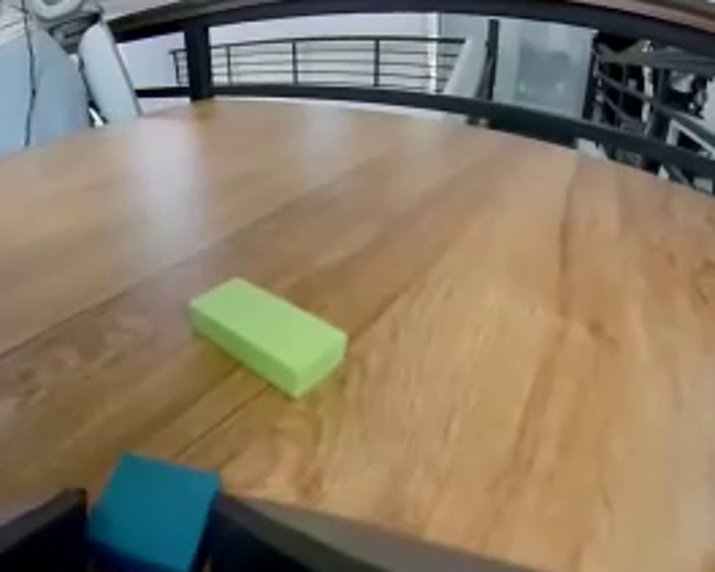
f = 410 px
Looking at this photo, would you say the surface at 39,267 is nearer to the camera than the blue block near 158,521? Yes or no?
no
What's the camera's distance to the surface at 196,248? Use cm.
23.3
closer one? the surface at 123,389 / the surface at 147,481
surface at 147,481
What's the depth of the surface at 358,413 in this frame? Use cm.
14.6
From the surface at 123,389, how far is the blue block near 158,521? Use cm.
6.2
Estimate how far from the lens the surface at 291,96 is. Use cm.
90.7
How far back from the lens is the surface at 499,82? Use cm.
609.7
